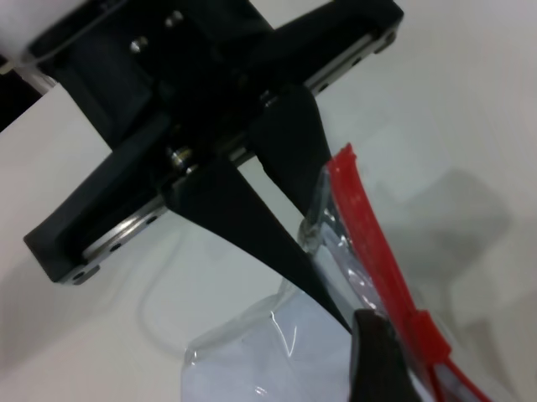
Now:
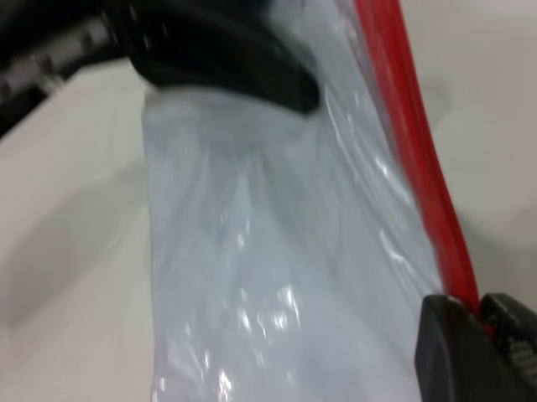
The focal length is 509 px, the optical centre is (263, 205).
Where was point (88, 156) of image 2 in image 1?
hidden
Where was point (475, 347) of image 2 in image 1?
on the gripper
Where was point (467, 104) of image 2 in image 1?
[489, 163]
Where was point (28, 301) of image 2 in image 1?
[41, 332]
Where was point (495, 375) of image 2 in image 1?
on the gripper
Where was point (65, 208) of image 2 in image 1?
hidden
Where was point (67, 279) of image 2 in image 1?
[83, 312]
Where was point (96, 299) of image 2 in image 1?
[112, 335]
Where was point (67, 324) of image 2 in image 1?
[82, 359]
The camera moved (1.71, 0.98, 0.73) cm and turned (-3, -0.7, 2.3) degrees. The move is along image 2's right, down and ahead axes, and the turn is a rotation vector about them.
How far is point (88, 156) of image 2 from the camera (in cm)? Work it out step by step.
Match in image 1: hidden, so can't triangulate
Estimated depth ≈ 41.8 cm
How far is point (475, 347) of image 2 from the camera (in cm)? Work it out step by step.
Match in image 1: it moves with the camera, so can't triangulate
Estimated depth ≈ 9.4 cm
